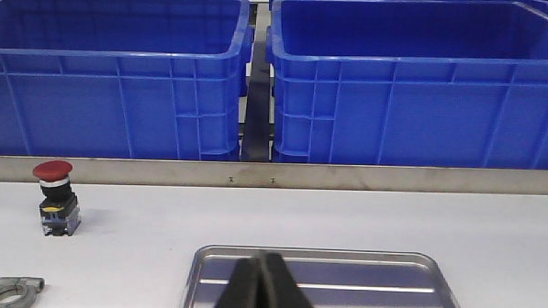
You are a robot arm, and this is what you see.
Q: How far are the gripper fingertips from the tray at [389, 304] (centimeters)?
A: 30.7 cm
